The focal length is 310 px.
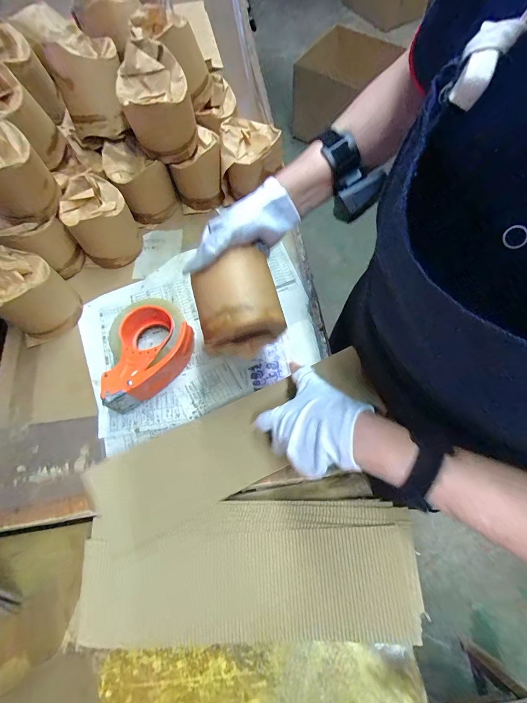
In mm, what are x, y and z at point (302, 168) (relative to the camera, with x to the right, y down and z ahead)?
(45, -212, 364)

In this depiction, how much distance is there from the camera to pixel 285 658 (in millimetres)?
367

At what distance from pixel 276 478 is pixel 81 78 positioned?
68.8 centimetres

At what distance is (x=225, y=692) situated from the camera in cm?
35.7

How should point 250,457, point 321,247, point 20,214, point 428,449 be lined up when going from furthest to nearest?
point 321,247
point 20,214
point 250,457
point 428,449

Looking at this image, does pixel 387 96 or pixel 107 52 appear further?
pixel 107 52

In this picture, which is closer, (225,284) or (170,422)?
(225,284)

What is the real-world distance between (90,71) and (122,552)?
0.713 m

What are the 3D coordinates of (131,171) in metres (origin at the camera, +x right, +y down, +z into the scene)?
(-0.239, -0.325, 0.568)

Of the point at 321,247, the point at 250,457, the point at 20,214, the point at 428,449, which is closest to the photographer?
the point at 428,449

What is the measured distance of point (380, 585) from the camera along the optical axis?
36.8 cm

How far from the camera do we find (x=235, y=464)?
1.421 ft

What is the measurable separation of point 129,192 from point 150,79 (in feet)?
0.542

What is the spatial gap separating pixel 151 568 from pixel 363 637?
0.257 metres

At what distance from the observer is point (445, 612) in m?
1.063

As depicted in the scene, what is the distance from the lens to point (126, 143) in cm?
56.2

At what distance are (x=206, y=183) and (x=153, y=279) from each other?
0.668ft

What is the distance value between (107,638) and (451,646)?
1.210m

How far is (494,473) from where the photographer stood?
0.258 metres

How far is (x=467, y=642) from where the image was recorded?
1.024 m

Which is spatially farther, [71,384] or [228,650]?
[71,384]

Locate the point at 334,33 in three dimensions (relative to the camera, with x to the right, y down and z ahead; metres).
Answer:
(0.461, -2.051, 2.023)

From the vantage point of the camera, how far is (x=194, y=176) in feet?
1.844
